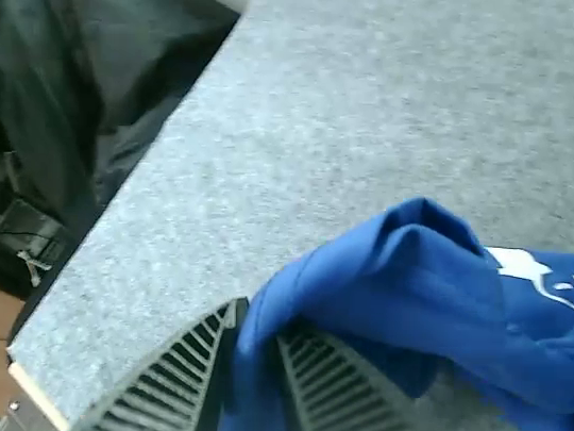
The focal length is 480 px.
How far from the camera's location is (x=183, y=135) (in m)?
0.486

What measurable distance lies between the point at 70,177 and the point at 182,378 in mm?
663

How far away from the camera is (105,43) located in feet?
1.997

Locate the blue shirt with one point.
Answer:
(444, 293)

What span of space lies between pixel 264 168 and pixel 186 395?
326mm

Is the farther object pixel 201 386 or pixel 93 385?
pixel 93 385

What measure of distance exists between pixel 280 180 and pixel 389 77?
4.85 inches

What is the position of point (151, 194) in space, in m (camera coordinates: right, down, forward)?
(-0.131, -0.021, 0.465)

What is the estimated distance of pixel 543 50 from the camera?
343mm

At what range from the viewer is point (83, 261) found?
462 mm

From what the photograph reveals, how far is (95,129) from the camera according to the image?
0.663 meters

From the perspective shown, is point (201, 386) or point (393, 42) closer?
point (201, 386)

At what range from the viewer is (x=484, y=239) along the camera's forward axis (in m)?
0.296

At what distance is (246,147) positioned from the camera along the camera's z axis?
1.428ft

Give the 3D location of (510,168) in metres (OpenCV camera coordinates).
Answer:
(0.143, -0.030, 0.310)

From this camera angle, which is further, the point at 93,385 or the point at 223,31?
the point at 223,31

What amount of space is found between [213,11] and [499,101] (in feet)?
1.358

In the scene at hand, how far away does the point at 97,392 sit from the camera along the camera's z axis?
14.75 inches
